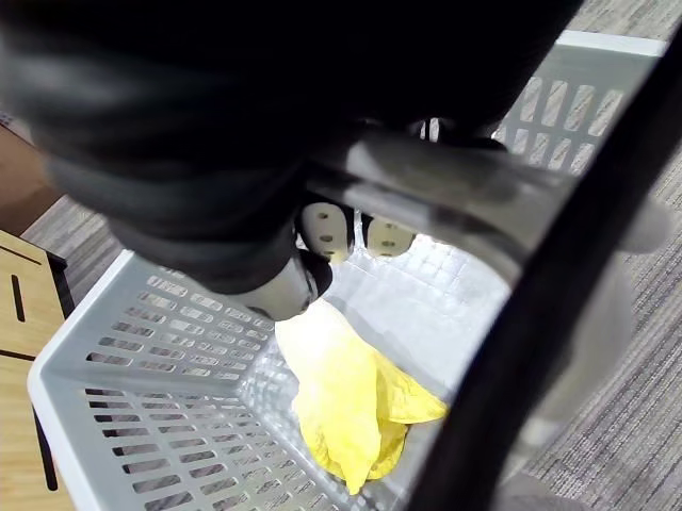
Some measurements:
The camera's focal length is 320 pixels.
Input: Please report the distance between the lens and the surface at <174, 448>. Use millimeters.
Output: 235 mm
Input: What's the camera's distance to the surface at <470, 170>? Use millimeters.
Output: 60 mm
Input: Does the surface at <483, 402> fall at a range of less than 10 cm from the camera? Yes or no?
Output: yes
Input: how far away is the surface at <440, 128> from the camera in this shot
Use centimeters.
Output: 7.7 cm
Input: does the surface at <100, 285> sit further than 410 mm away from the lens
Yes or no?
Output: no
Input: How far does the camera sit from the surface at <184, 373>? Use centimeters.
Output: 30.1 cm
